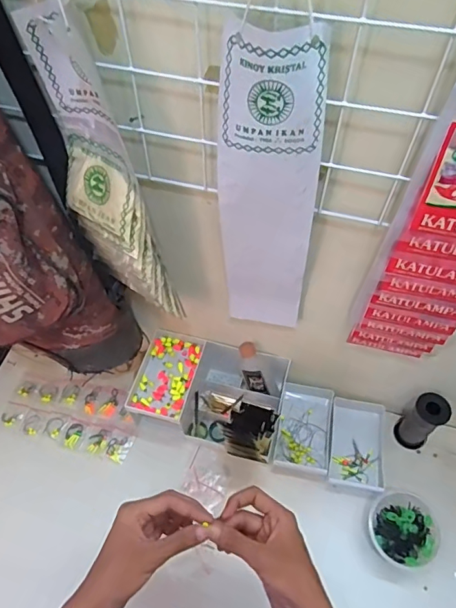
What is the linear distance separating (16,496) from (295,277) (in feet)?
1.822

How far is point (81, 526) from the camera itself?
701 mm

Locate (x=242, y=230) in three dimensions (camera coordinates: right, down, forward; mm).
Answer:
(15, -77, 485)

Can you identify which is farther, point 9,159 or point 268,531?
point 268,531

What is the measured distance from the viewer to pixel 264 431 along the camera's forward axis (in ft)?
2.181

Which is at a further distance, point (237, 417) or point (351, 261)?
point (237, 417)

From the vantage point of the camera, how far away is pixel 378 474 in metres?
0.718

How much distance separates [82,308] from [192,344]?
0.728 ft

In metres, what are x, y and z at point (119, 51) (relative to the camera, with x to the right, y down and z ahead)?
(-0.090, -0.210, 0.381)

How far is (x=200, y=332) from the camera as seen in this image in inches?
29.59

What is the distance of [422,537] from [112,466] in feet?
1.533

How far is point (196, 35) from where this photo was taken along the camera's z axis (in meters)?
0.351

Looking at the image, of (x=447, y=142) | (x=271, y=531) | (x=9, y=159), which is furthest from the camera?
(x=271, y=531)

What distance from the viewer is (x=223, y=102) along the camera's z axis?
36.9cm

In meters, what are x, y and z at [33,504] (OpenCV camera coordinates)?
(-0.301, 0.310, 0.711)

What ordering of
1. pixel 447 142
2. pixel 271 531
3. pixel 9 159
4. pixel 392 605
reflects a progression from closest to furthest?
pixel 447 142 → pixel 9 159 → pixel 271 531 → pixel 392 605

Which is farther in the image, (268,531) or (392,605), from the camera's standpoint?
(392,605)

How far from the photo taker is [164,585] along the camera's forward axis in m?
0.646

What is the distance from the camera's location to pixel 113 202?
1.497 feet

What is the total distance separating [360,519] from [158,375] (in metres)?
0.379

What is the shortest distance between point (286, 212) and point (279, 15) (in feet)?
0.555

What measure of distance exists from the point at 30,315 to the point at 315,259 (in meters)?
0.342

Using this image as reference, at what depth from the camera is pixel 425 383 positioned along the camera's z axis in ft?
2.296
